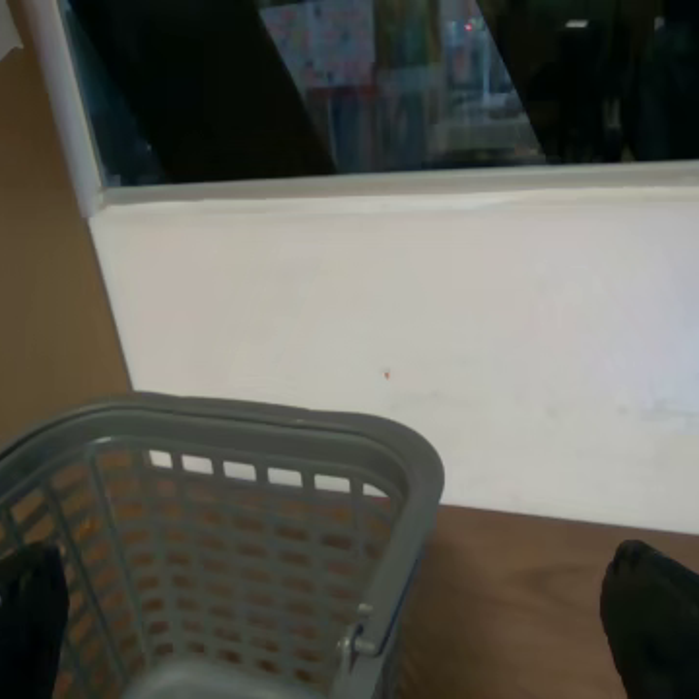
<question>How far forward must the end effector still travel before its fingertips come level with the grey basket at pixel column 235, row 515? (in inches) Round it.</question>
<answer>11 in.</answer>
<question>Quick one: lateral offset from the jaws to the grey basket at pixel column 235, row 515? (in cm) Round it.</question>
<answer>Left 7 cm.</answer>
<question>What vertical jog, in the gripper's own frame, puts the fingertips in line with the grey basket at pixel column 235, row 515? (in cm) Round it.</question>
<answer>Down 23 cm.</answer>
